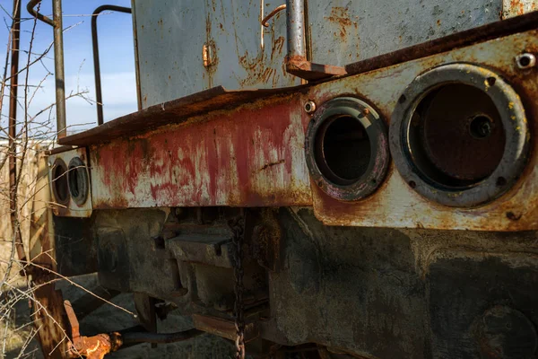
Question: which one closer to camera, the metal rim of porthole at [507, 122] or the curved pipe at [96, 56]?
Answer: the metal rim of porthole

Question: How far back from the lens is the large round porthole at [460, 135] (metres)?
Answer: 1.50 meters

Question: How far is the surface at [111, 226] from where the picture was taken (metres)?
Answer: 2.75 meters

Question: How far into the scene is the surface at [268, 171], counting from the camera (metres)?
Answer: 1.82 meters

